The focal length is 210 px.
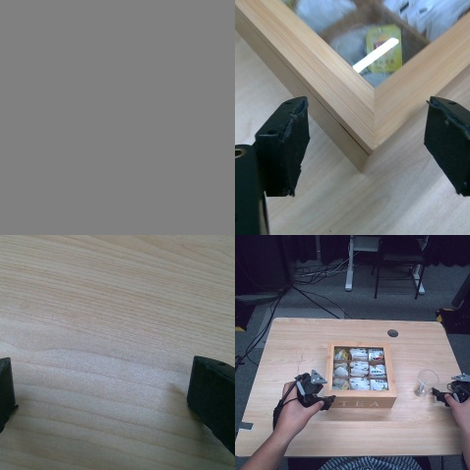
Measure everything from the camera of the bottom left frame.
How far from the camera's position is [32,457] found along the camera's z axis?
0.278 feet

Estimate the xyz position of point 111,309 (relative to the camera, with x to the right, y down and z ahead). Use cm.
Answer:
(-0.4, -2.5, 12.8)

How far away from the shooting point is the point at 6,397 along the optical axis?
7.4cm

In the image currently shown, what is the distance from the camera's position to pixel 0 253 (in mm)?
140

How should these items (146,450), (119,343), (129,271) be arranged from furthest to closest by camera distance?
(129,271) > (119,343) > (146,450)

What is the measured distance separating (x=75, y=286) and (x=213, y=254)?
102mm

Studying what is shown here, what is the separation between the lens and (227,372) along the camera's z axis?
0.078 m

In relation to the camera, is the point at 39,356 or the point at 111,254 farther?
the point at 111,254

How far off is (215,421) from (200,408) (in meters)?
0.012

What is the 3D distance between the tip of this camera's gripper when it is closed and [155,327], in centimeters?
4.0

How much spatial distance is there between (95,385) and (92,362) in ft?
0.041

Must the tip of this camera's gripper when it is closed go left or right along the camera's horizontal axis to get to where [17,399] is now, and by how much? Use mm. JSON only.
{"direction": "left", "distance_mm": 37}

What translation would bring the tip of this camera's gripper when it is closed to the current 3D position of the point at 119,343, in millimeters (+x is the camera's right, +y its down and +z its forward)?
(11, -12, 6)

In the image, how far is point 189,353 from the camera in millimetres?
121

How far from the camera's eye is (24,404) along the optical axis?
94mm

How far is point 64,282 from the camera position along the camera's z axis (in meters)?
0.134

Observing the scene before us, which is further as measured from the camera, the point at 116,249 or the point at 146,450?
the point at 116,249

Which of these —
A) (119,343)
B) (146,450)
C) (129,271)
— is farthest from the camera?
(129,271)

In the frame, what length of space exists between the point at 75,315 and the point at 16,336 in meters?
0.036

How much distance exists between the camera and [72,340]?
0.376 ft

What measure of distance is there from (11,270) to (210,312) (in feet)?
0.424

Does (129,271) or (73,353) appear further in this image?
(129,271)

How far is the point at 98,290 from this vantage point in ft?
0.441

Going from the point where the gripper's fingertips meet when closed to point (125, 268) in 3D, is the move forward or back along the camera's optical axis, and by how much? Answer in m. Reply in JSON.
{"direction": "forward", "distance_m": 0.035}

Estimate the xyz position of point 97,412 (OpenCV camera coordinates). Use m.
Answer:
(-0.010, 0.028, 0.098)

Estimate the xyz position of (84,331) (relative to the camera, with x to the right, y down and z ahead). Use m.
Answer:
(-0.019, -0.012, 0.118)

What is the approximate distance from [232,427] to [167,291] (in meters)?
0.092
